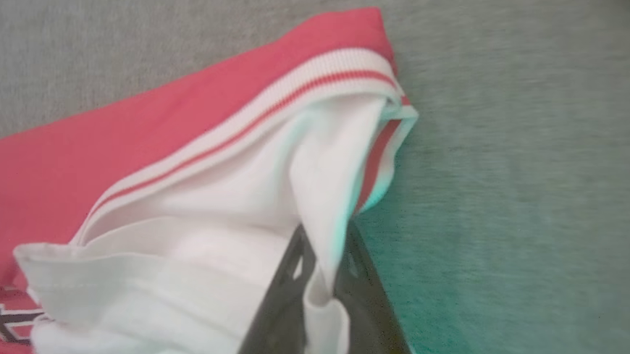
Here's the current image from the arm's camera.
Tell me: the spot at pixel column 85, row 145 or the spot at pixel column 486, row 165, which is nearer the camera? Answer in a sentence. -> It's the spot at pixel column 486, row 165.
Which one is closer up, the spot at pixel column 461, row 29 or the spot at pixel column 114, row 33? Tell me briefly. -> Should be the spot at pixel column 461, row 29.
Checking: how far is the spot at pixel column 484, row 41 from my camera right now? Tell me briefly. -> About 12.9 centimeters.
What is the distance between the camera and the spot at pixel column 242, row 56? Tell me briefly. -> Roughly 14.1 centimeters from the viewpoint.
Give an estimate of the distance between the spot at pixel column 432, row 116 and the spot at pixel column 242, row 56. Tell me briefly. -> Roughly 7.5 centimeters.
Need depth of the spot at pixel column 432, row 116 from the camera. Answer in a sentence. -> I'd say 13.0 centimeters.
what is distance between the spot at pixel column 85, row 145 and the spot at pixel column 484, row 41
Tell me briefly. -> Just about 17.0 centimeters.
